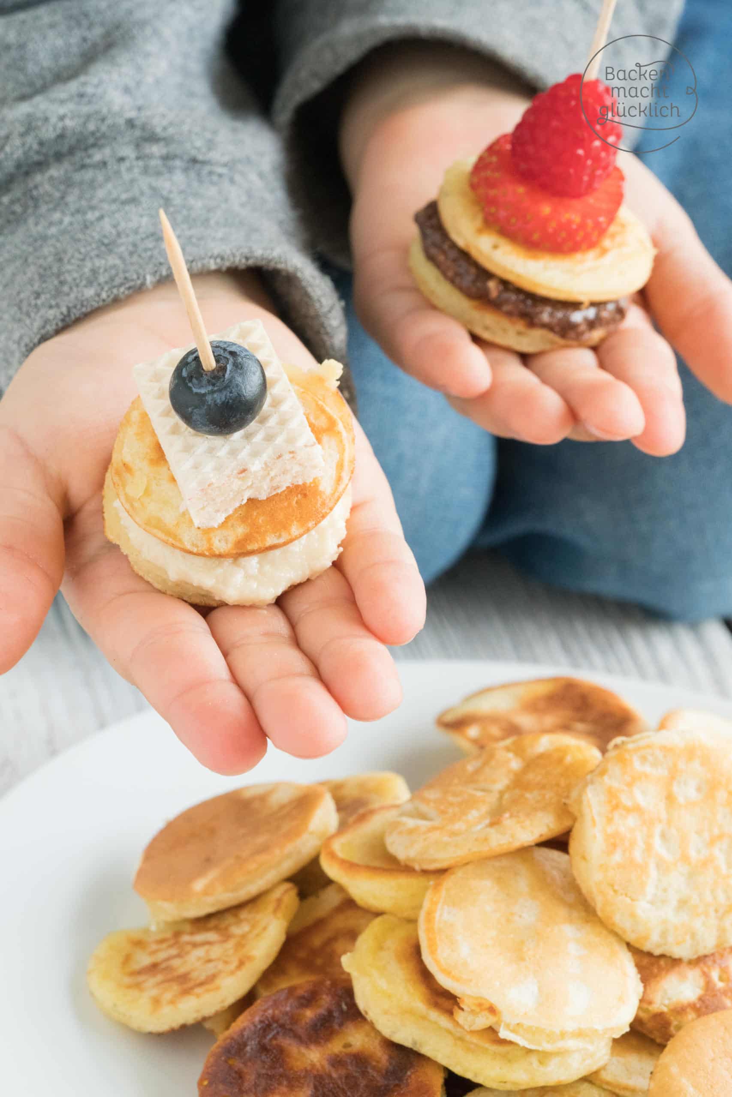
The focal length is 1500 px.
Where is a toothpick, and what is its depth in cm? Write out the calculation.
Position in the image: (187, 294)
Endpoints: (160, 210), (210, 370)
Span in the image = sqrt((210 - 160)^2 + (370 - 210)^2) = 168 px
Real span ≈ 2.3 cm
Distance from the camera = focal length * real span / span in the image = 1500 * 2.3 / 168 = 20.5 cm
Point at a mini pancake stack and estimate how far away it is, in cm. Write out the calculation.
Position in the image: (534, 237)
Endpoints: (493, 343), (594, 81)
Span in the image = sqrt((594 - 493)^2 + (343 - 81)^2) = 281 px
Real span ≈ 5.2 cm
Distance from the camera = focal length * real span / span in the image = 1500 * 5.2 / 281 = 27.8 cm
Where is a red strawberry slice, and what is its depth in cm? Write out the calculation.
Position in the image: (540, 205)
Endpoints: (470, 180), (608, 227)
Span in the image = sqrt((608 - 470)^2 + (227 - 180)^2) = 146 px
Real span ≈ 2.7 cm
Distance from the camera = focal length * real span / span in the image = 1500 * 2.7 / 146 = 27.7 cm
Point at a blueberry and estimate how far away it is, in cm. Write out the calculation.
Position in the image: (218, 390)
Endpoints: (173, 407), (263, 372)
Span in the image = sqrt((263 - 173)^2 + (407 - 372)^2) = 97 px
Real span ≈ 1.4 cm
Distance from the camera = focal length * real span / span in the image = 1500 * 1.4 / 97 = 21.6 cm
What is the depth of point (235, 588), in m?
0.226
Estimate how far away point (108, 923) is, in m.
0.267
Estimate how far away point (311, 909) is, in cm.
26.1
